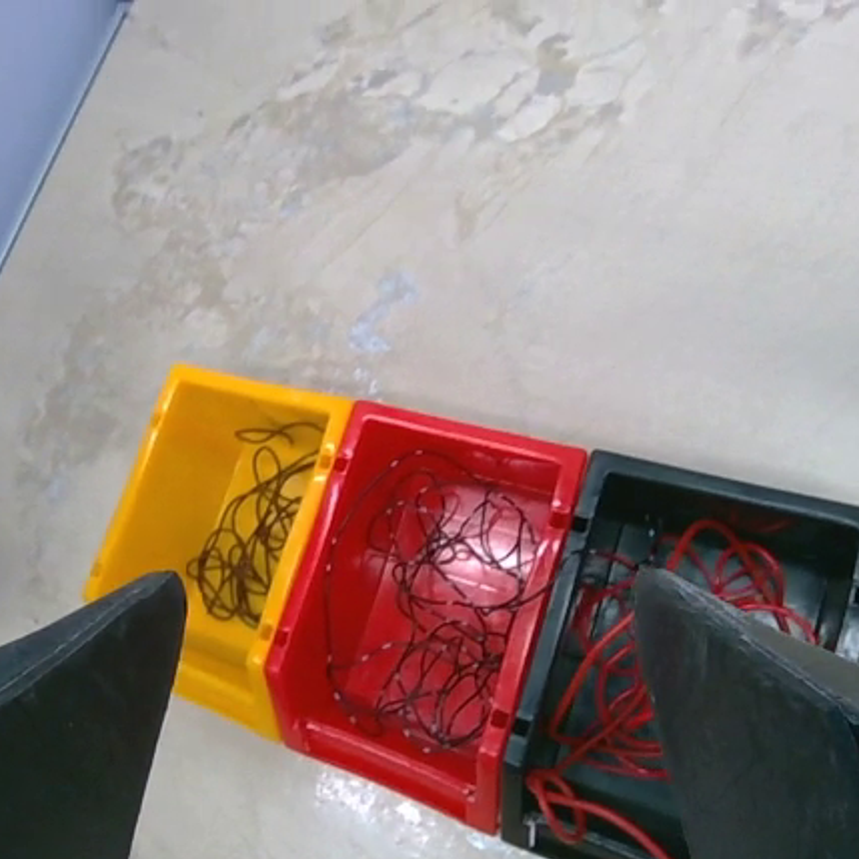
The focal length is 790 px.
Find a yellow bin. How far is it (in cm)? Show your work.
Pixel: (215, 419)
Endpoints: (175, 692), (244, 379)
Apparent size = sqrt((244 - 175)**2 + (692 - 379)**2) = 321 px
Physical size ~ 17.8 cm
Distance = focal length * physical size / apparent size = 790 * 17.8 / 321 = 43.8 cm
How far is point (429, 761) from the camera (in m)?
0.377
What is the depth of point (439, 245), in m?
0.497
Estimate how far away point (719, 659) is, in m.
0.107
